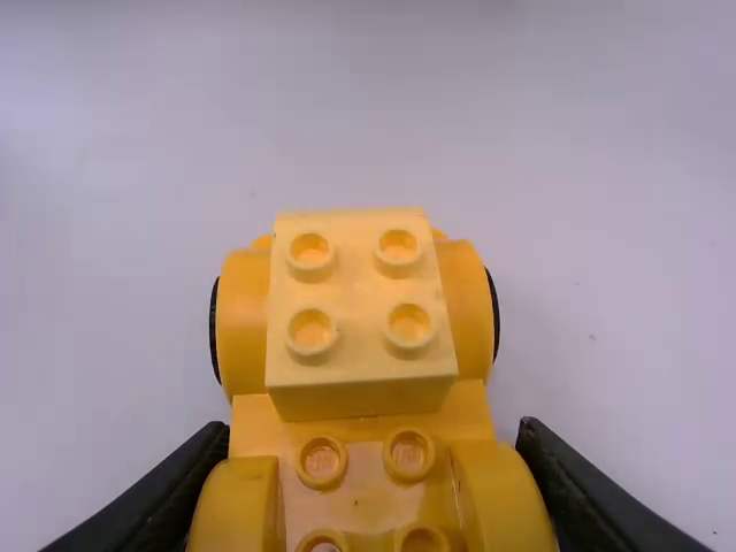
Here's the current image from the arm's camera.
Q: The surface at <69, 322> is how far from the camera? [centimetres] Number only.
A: 12.0
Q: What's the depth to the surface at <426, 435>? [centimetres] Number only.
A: 8.1
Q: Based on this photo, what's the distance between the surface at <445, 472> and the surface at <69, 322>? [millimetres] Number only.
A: 105
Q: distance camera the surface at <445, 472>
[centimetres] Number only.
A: 8.1
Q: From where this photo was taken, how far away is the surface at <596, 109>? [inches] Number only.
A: 6.9
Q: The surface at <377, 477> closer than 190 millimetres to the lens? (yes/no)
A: Yes.
